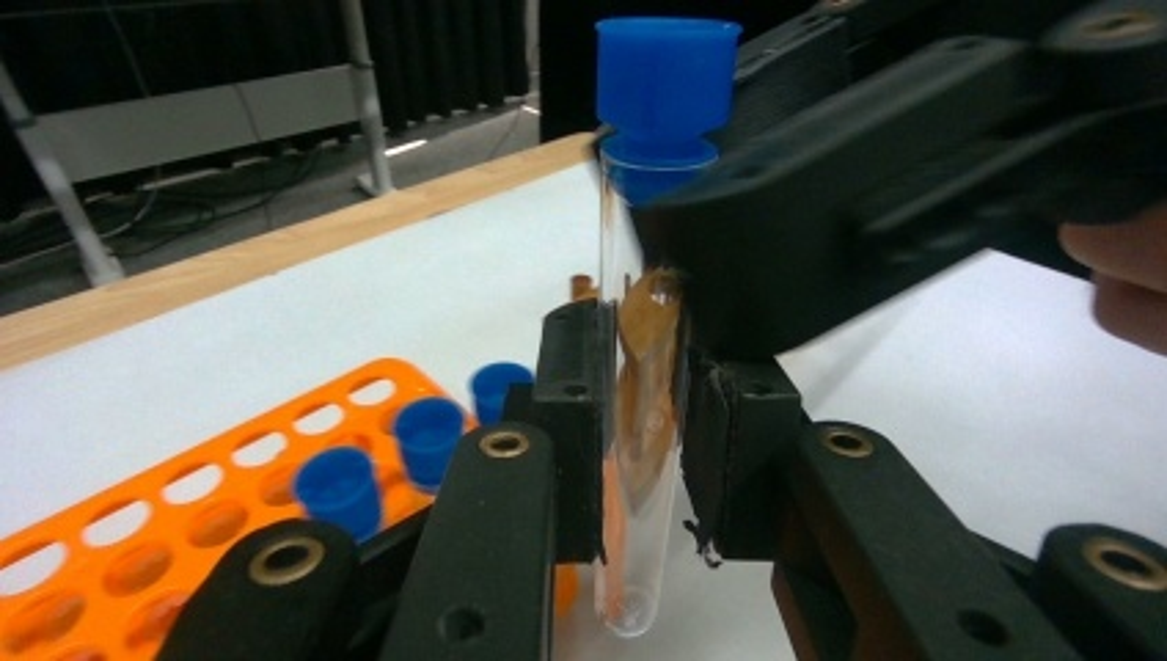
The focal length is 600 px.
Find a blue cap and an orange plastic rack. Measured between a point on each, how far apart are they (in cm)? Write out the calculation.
Blue cap: at (337, 491), depth ≈ 12.1 cm
Orange plastic rack: at (111, 563), depth ≈ 17.7 cm
Offset in the image plane ≈ 9.8 cm
Depth offset = 17.7 − 12.1 = 5.6 cm
Distance = √(offset in the image plane² + depth offset²) = √(9.8² + 5.6²) = 11.3 cm
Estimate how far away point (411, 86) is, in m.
2.239
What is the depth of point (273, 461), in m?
0.210
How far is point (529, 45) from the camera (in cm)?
249.9
